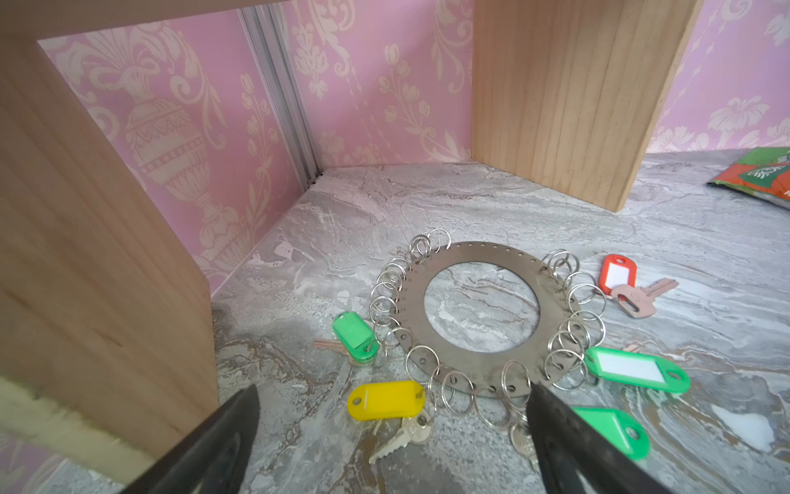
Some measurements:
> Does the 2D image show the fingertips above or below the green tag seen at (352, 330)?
below
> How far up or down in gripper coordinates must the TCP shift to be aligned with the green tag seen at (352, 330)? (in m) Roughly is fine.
down 0.06
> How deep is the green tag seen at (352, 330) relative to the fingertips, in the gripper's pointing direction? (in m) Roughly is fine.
0.10
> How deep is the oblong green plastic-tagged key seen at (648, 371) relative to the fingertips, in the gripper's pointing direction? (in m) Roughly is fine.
0.05
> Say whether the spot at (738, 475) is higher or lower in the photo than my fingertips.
lower
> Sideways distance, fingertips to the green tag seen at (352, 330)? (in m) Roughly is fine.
left 0.03
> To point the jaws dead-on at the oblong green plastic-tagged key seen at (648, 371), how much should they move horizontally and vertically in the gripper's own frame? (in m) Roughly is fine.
right 0.15 and down 0.05
